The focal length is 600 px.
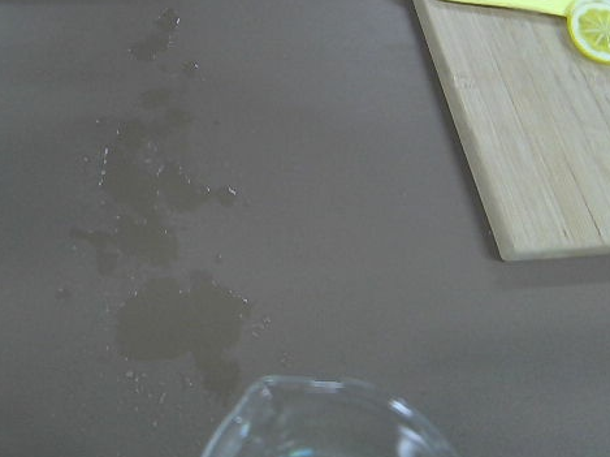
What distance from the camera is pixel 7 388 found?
0.326 metres

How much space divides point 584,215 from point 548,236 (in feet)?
0.112

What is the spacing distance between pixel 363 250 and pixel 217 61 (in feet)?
0.623

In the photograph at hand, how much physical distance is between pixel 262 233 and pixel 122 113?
138 mm

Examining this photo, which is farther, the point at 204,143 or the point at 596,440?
the point at 204,143

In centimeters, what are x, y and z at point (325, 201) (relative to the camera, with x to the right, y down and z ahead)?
(1.4, -1.9, 41.4)

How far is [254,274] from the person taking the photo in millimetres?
381

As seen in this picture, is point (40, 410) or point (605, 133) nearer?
point (40, 410)

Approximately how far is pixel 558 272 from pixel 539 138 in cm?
9.9

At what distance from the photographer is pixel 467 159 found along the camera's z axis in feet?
1.469

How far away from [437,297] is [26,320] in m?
0.251

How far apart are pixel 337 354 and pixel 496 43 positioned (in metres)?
0.288

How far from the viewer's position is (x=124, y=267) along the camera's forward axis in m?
0.370

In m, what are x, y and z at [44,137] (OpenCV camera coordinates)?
(-0.181, -0.063, 0.407)

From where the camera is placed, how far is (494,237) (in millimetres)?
413

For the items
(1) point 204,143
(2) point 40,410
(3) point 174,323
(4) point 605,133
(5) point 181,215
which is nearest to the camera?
(2) point 40,410

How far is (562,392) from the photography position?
37.2 cm

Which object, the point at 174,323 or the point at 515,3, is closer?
the point at 174,323

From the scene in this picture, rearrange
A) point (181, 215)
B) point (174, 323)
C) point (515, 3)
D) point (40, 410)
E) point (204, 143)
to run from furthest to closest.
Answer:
point (515, 3)
point (204, 143)
point (181, 215)
point (174, 323)
point (40, 410)

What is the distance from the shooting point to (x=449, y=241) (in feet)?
1.352

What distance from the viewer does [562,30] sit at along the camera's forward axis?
503 mm

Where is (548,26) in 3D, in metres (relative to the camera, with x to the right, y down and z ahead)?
(0.200, -0.166, 0.503)

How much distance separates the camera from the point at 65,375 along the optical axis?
33.4 cm
